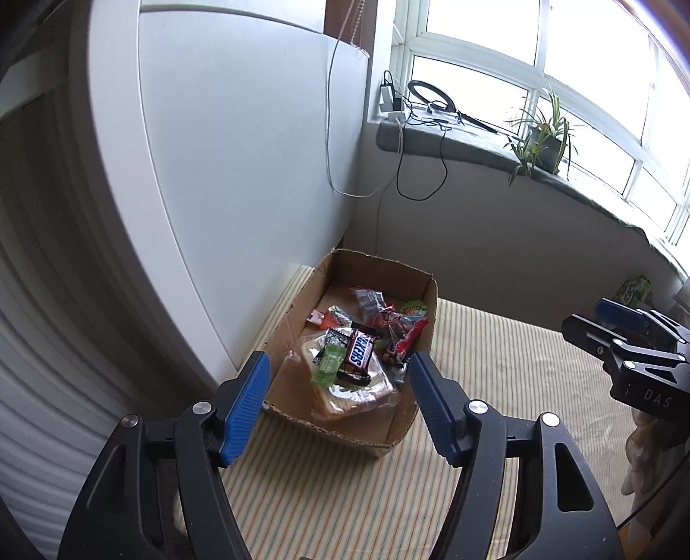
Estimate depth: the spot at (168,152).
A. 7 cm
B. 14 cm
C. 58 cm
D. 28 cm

B

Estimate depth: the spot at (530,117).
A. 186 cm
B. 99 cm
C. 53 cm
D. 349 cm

C

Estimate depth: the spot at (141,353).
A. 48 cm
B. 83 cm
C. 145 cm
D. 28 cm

D

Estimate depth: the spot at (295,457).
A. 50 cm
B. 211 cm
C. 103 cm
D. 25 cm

D

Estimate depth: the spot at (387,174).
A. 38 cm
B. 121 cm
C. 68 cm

C

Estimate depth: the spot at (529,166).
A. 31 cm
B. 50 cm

B

